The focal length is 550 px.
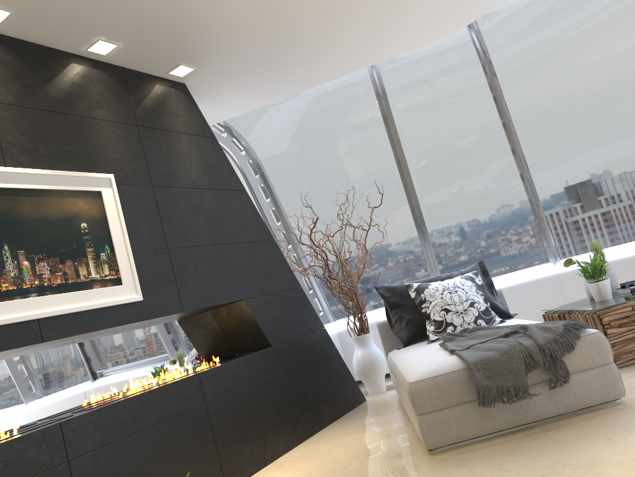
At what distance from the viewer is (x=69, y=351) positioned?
327 centimetres

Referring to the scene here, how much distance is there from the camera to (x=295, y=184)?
638 centimetres

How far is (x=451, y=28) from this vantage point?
4.64 m

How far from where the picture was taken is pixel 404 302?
469 centimetres

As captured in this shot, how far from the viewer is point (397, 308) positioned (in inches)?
186

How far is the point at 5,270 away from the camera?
2711 millimetres

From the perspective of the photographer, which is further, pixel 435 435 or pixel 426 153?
pixel 426 153

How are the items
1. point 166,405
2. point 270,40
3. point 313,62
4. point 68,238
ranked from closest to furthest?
point 68,238, point 166,405, point 270,40, point 313,62

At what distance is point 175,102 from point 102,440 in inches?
95.4

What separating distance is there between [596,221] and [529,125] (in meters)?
1.22

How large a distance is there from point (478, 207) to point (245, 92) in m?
2.93

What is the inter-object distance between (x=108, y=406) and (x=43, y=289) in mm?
714

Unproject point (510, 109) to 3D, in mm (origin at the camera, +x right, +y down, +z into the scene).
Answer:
(2041, -1364, 5828)

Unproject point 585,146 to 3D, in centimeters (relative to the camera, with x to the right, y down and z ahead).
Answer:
(269, -92, 552)

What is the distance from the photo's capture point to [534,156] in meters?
5.86

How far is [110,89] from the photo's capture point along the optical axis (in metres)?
3.63

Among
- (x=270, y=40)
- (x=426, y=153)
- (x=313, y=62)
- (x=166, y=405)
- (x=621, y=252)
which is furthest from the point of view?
(x=426, y=153)

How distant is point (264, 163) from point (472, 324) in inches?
126

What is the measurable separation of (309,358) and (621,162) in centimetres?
359

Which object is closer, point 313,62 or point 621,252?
point 313,62

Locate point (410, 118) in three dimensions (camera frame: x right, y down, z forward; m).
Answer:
(1.02, -1.31, 6.03)

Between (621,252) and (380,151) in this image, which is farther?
(380,151)

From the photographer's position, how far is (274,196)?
642 centimetres
